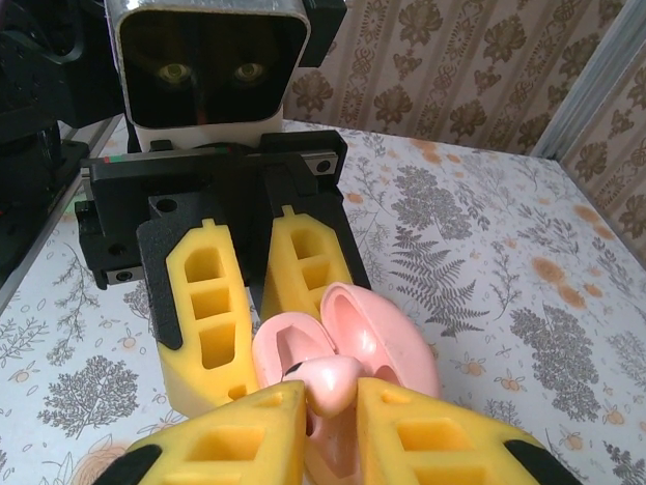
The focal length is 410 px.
(1) I'm checking: pixel (498,291) further than 20 centimeters from the camera? Reply YES or NO.
Solution: YES
(2) Of the two, pixel (421,194) and pixel (236,296), which one is farther back? Reply in plain English.
Solution: Of pixel (421,194) and pixel (236,296), the one farther from the camera is pixel (421,194).
(3) i need the depth for pixel (304,334)
Reply in plain English.
Solution: Pixel (304,334) lies at roughly 10.9 centimeters from the camera.
(4) Find the distance between pixel (214,421) and the camera. Reply in plain English.
Solution: The photo places pixel (214,421) at a depth of 7.1 centimeters.
(5) Compute the depth of pixel (609,241) in camera coordinates. Reply in plain English.
Solution: In camera coordinates, pixel (609,241) has a depth of 56.0 centimeters.
(6) How far does pixel (615,331) lie from the point of view of this shot? Reply in plain English.
Solution: The range from the camera to pixel (615,331) is 43.7 centimeters.
